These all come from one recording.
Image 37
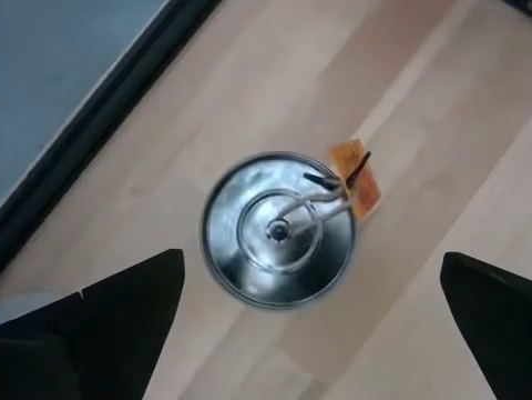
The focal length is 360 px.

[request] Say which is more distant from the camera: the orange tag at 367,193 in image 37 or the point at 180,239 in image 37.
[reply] the point at 180,239 in image 37
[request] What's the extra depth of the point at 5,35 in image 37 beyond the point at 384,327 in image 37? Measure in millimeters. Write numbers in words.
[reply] nine hundred ninety-six millimetres
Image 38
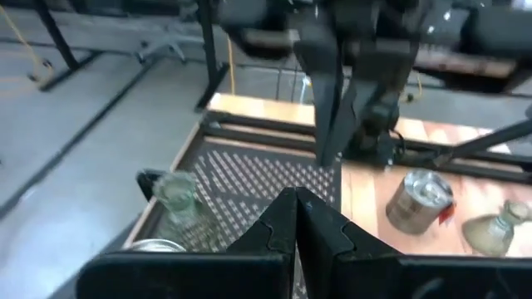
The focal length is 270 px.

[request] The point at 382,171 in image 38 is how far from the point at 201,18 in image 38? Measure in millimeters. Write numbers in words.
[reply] one thousand eight hundred four millimetres
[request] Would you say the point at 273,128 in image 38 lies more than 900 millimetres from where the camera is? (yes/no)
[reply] no
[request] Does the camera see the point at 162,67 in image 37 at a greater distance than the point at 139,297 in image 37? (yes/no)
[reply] yes
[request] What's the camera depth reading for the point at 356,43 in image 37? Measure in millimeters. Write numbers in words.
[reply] two hundred sixty-six millimetres
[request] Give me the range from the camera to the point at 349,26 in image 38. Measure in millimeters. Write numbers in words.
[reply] one hundred fifty-nine millimetres
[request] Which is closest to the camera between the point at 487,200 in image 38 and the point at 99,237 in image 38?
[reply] the point at 487,200 in image 38
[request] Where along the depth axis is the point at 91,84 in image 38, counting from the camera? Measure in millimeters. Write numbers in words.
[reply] two thousand two hundred fifty-three millimetres
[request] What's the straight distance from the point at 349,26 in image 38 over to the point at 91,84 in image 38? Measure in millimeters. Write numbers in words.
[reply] two thousand six hundred forty-seven millimetres
